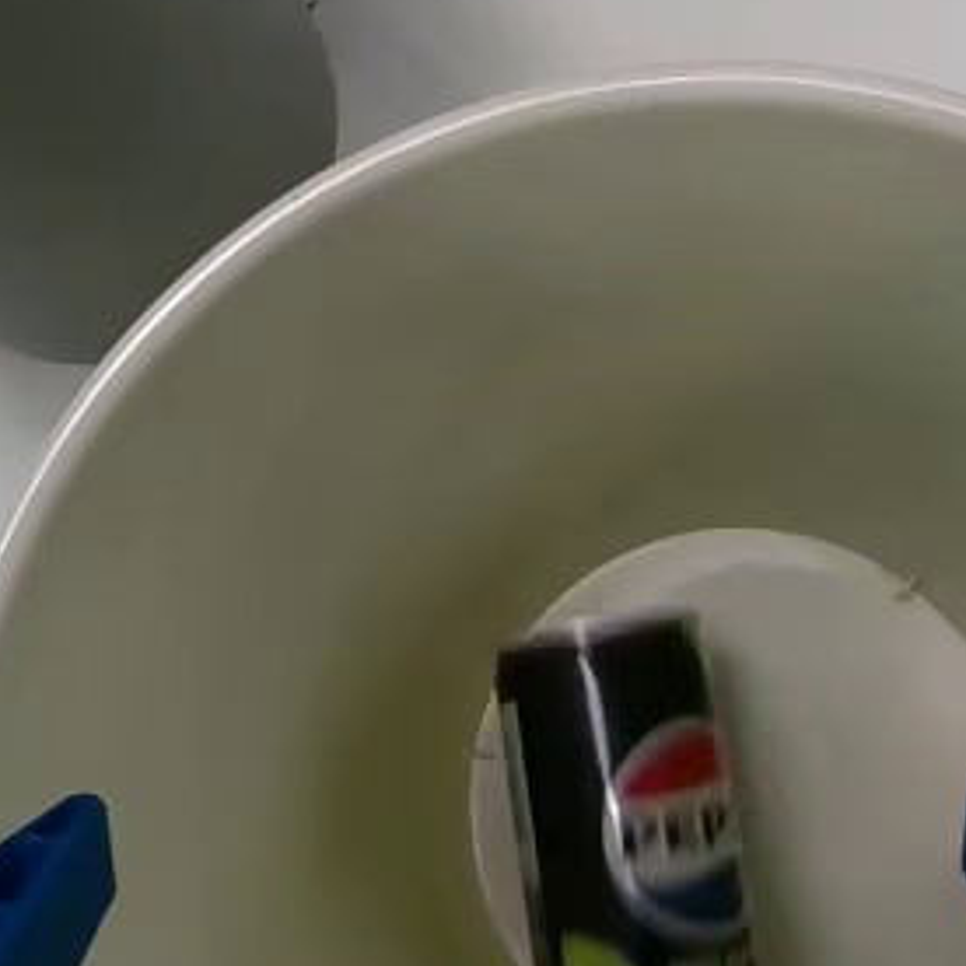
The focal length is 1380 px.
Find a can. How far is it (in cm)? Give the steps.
Position in the image: (617, 778)
Opposite edges: (523, 867), (738, 836)
Span in the image = √((738 - 523)² + (867 - 836)²) = 217 px
Physical span ≈ 5.3 cm
Depth = focal length · physical span / span in the image = 1380 · 5.3 / 217 = 33.7 cm
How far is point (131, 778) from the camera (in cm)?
22.3
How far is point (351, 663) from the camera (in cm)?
30.2
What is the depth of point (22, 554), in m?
0.191
